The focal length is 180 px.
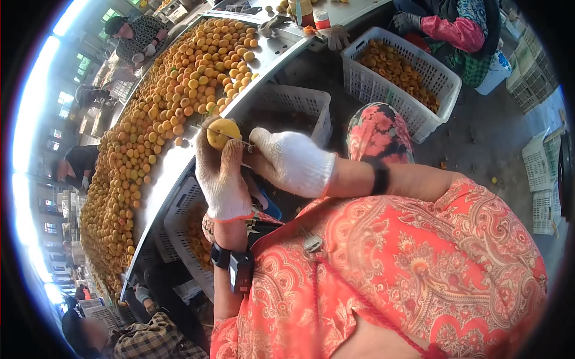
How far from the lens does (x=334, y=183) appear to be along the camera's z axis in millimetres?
223

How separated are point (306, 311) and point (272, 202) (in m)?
0.74

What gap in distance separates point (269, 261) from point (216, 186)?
0.391 feet

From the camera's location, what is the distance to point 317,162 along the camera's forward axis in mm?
222

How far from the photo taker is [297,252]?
219 millimetres

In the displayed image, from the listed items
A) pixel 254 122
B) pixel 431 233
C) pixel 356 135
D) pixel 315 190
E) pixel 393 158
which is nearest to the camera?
pixel 431 233

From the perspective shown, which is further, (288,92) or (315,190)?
(288,92)

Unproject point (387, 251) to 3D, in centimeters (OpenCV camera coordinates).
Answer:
(8.7, 6.9, 14.4)

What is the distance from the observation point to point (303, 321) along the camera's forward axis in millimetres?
138

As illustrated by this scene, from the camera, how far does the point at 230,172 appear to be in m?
0.22

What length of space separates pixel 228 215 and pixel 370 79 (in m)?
0.76

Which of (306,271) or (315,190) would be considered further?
(315,190)

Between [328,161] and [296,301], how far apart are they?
0.17 m

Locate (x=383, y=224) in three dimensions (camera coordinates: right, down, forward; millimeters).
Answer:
(94, 50, 172)

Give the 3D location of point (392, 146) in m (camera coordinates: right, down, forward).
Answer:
(0.208, -0.064, 0.343)

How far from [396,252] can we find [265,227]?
369 millimetres

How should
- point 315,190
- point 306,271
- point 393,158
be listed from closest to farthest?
point 306,271 < point 315,190 < point 393,158

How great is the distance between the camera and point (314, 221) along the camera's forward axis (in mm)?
251

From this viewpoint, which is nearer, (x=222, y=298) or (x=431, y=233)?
(x=431, y=233)

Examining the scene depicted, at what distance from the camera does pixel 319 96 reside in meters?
0.65

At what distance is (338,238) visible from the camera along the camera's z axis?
7.78 inches

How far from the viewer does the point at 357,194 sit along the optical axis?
222 mm

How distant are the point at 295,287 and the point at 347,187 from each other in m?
0.13
